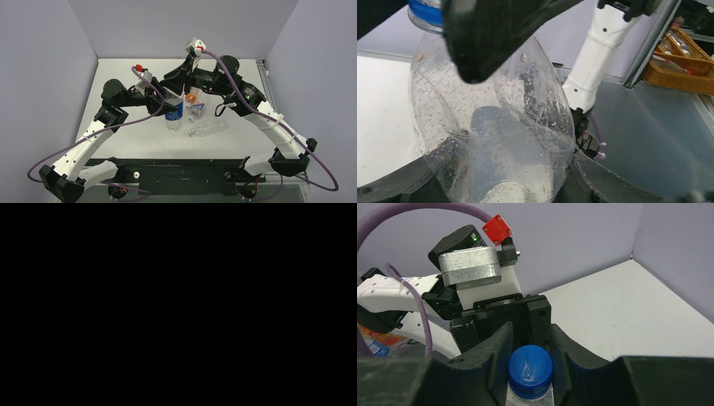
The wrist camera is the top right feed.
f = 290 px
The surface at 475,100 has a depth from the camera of 3.2 inches.
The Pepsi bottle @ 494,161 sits 3.5 inches from the camera.
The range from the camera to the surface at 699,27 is 52.9 inches.
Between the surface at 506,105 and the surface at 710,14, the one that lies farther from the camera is the surface at 710,14.
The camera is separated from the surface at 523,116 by 3.5 inches.
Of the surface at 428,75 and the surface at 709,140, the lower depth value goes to the surface at 428,75.
